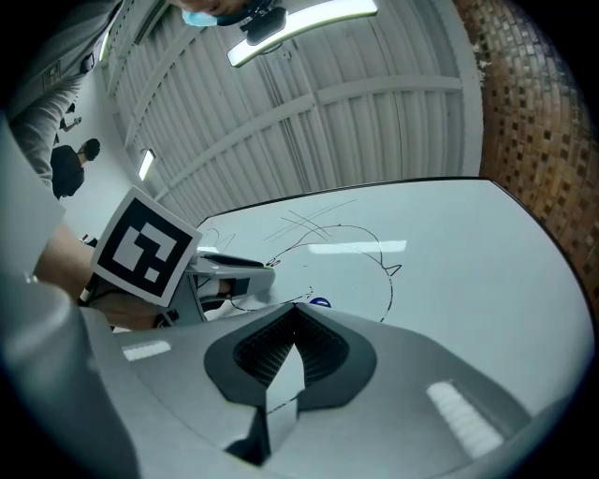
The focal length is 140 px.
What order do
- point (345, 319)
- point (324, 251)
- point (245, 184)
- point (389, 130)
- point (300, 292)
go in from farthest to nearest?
point (245, 184) → point (389, 130) → point (324, 251) → point (300, 292) → point (345, 319)

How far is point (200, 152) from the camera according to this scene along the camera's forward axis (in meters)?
1.675

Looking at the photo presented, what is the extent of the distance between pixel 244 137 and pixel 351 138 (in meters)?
1.203

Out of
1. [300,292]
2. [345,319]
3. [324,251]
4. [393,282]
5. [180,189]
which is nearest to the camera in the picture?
[345,319]

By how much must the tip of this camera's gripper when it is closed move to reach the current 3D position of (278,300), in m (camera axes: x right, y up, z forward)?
(-0.023, -0.049, 0.096)

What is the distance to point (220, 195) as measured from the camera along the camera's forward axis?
215.8 cm

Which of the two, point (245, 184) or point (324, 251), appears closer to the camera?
point (324, 251)

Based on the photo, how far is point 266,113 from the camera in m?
1.207

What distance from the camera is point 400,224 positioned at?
8.96 inches

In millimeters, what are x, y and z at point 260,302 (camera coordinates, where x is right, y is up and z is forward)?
(-61, -110, 210)

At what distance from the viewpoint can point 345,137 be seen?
1.209 m

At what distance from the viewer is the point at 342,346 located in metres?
0.056

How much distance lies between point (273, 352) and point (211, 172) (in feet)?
8.018

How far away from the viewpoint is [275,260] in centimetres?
27.4

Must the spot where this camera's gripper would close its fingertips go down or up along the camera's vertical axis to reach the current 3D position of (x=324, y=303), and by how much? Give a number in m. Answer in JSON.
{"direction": "down", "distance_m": 0.040}

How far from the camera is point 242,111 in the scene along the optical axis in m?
1.226

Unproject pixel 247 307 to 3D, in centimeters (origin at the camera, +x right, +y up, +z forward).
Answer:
(-8.3, -12.1, 21.0)

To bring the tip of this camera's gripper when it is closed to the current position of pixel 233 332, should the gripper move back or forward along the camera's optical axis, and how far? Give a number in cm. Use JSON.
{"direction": "back", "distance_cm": 4.5}

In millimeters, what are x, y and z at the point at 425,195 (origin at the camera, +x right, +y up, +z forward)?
(296, 91, 259)

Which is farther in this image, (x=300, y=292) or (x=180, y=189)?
(x=180, y=189)

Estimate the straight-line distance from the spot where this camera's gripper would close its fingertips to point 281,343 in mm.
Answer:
33

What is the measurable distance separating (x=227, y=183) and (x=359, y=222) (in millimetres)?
2192

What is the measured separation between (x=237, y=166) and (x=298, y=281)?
77.89 inches

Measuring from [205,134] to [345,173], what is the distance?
1.910 m

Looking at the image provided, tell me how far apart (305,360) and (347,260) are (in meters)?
0.159

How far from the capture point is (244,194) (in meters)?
2.010

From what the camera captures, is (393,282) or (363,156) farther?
(363,156)
